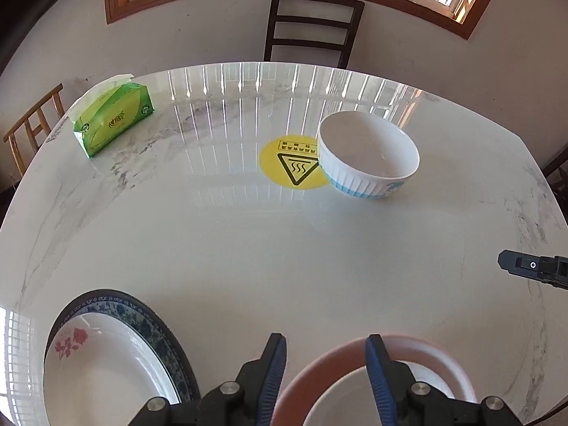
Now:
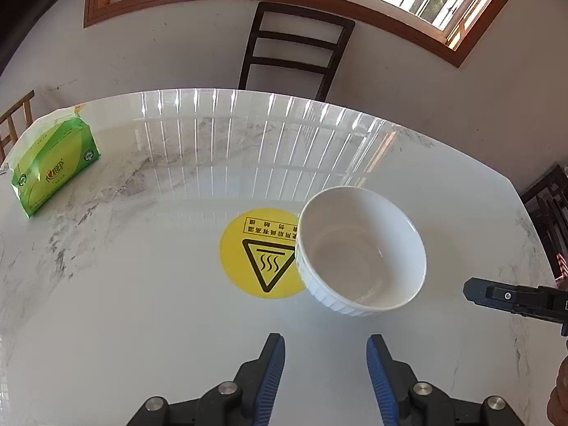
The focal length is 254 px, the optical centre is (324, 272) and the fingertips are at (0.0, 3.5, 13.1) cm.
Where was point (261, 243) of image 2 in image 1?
[292, 156]
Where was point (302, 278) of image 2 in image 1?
[324, 176]
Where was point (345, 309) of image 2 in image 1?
[361, 186]
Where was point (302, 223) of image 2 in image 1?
[320, 132]
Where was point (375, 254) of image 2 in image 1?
[379, 157]
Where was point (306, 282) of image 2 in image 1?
[328, 176]
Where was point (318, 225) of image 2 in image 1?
[335, 137]
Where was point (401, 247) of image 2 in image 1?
[400, 153]
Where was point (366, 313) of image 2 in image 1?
[379, 195]
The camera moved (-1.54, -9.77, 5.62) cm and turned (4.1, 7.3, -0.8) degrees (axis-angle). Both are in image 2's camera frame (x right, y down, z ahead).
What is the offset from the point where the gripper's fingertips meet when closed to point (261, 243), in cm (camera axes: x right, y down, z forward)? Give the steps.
Match in image 1: (292, 156)
Lens distortion: too large to triangulate
Depth by eye ≈ 23.7 cm
Right of the camera ≈ -6.0 cm
Down from the camera ≈ -2.8 cm
Offset = (right, down, depth) - fingertips = (-6.0, -2.8, 23.7) - (0.0, 3.5, 13.1) = (-6.0, -6.3, 10.6) cm
Would the fingertips close on that exact spot? no
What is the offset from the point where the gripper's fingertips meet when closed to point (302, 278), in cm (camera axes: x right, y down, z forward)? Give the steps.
Match in image 1: (324, 176)
Lens distortion: too large to triangulate
Depth by eye ≈ 19.4 cm
Right of the camera = (x - centre x) · depth / focal length = (302 - 324) · 19.4 / 254 = -1.7 cm
Down from the camera = (y - centre y) · depth / focal length = (278 - 272) · 19.4 / 254 = 0.5 cm
Offset = (right, down, depth) - fingertips = (-1.7, 0.5, 19.4) - (0.0, 3.5, 13.1) = (-1.7, -3.0, 6.3) cm
Would the fingertips close on that exact spot? no
